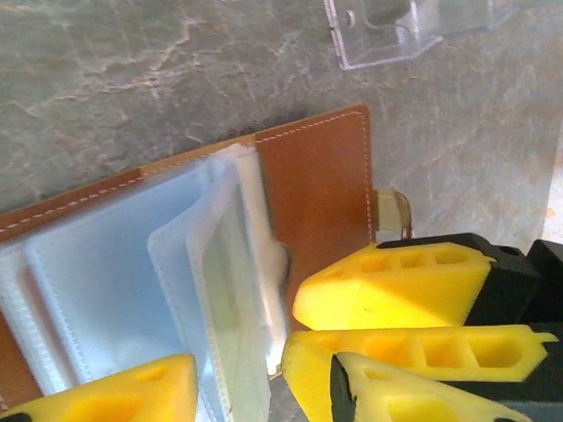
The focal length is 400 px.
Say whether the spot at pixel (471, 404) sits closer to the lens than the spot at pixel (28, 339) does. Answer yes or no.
yes
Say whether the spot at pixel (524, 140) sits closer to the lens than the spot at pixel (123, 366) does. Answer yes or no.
no
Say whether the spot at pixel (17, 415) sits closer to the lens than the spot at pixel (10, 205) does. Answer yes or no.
yes
